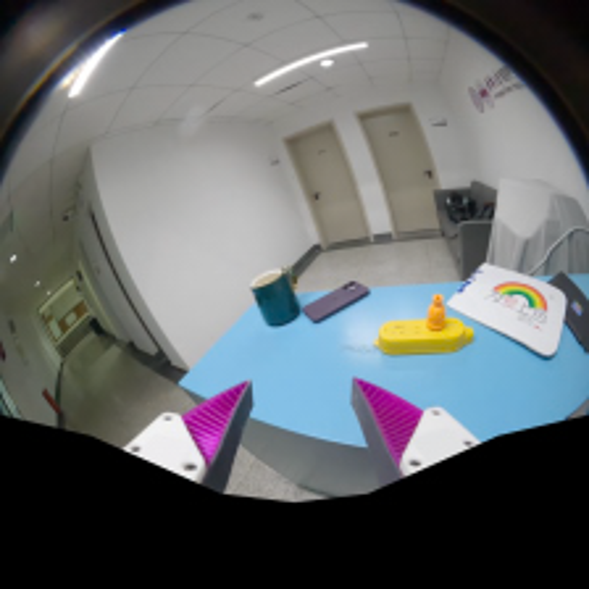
Tell me the distance from the camera to the yellow toy boat near (x=422, y=332).
A) 70.1 cm
B) 32.9 cm
C) 15.5 cm
D) 7.3 cm
=> B
Estimate the true distance between the light blue table near (x=316, y=364) and the dark teal cup near (x=274, y=298).
A) 19.1 cm
B) 10.2 cm
=> A
Would you say the dark teal cup near (x=274, y=298) is wider than 4 cm?
A) No
B) Yes
=> B
How far off is the light blue table near (x=316, y=364) from whoever took this picture?
A) 22.3 cm
B) 40.3 cm
=> B
